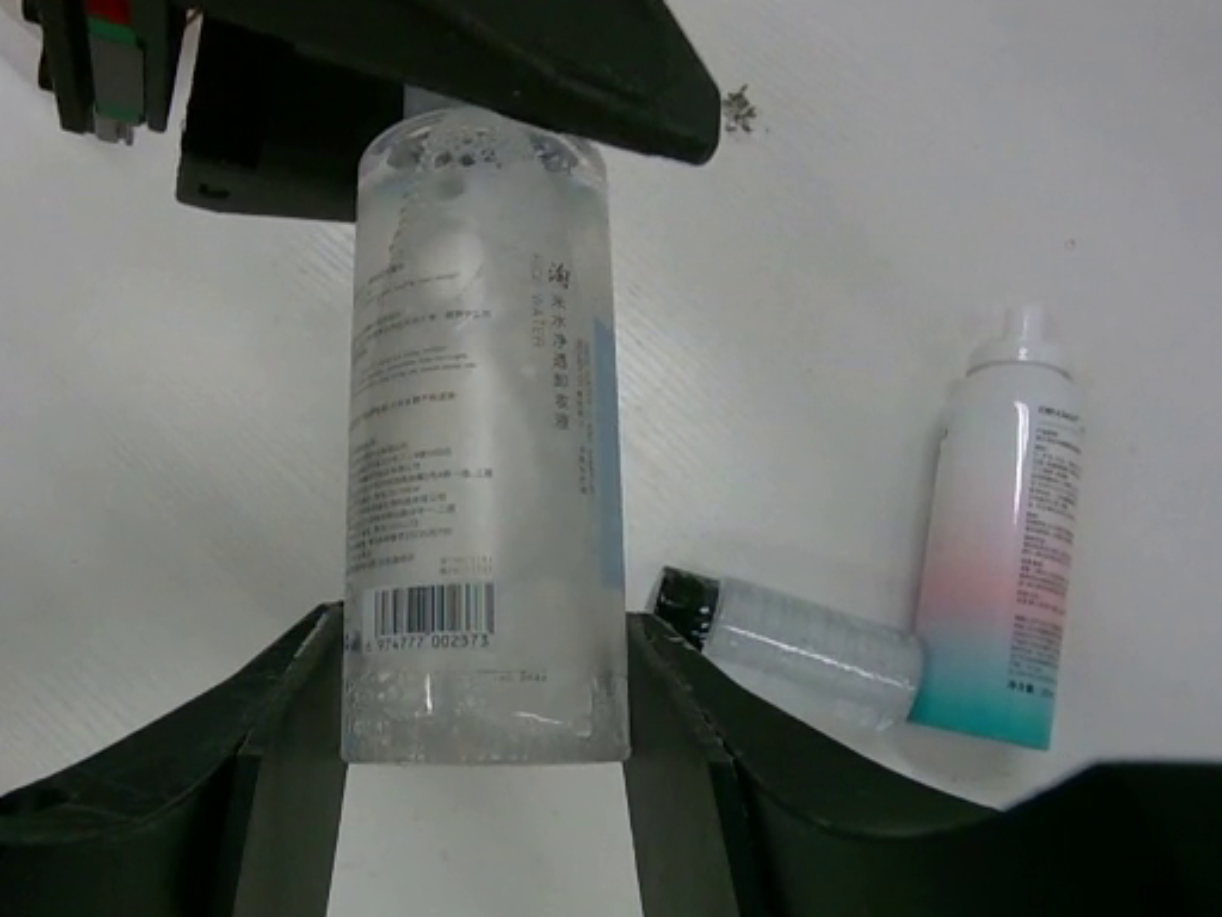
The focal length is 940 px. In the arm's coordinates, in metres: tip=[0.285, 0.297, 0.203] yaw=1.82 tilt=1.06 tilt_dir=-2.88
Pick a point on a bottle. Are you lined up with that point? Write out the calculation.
Bottle: pixel (483, 595)
Spot straight below the gripper: (483, 629)
Error right in the picture ≈ 0.002 m
Error up in the picture ≈ 0.003 m
Picture right, in the arm's axes = (cos(yaw), sin(yaw)) = (cos(1.82), sin(1.82)) = (-0.247, 0.969)
Picture up, in the arm's axes = (-sin(yaw), cos(yaw)) = (-0.969, -0.247)
Move = error right × picture right + error up × picture up = 0.002 × (-0.247, 0.969) + 0.003 × (-0.969, -0.247) = (-0.003, 0.001) m
Goal = tip + move = (0.285, 0.297) + (-0.003, 0.001) = (0.282, 0.298) m
Length of the move = √((-0.003)² + 0.001²) = 0.003 m
Lined up (within 0.02 m)? 0.003 < 0.02, so yes
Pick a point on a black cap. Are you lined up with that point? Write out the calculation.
Black cap: pixel (686, 602)
Spot straight below the gripper: (483, 629)
Error right in the picture ≈ 0.061 m
Error up in the picture ≈ 0.020 m
Picture right, in the arm's axes = (cos(yaw), sin(yaw)) = (cos(1.82), sin(1.82)) = (-0.247, 0.969)
Picture up, in the arm's axes = (-sin(yaw), cos(yaw)) = (-0.969, -0.247)
Move = error right × picture right + error up × picture up = 0.061 × (-0.247, 0.969) + 0.020 × (-0.969, -0.247) = (-0.034, 0.054) m
Goal = tip + move = (0.285, 0.297) + (-0.034, 0.054) = (0.251, 0.351) m
Length of the move = √((-0.034)² + 0.054²) = 0.064 m
Lined up (within 0.02 m)? 0.064 ≥ 0.02, so no
